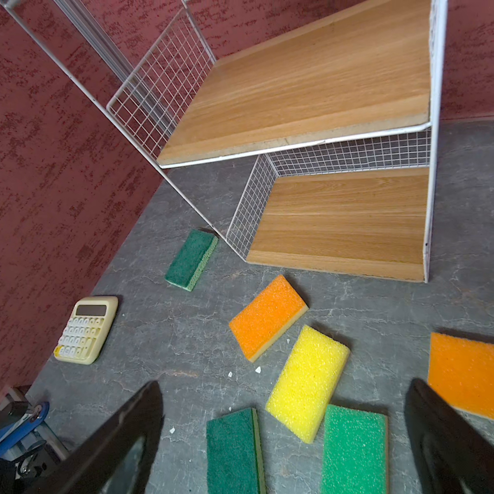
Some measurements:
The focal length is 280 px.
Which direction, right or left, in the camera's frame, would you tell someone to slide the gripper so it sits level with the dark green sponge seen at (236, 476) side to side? left
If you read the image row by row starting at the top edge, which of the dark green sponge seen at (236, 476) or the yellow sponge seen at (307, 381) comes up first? the yellow sponge
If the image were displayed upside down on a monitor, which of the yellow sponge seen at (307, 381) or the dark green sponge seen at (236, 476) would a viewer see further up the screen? the dark green sponge
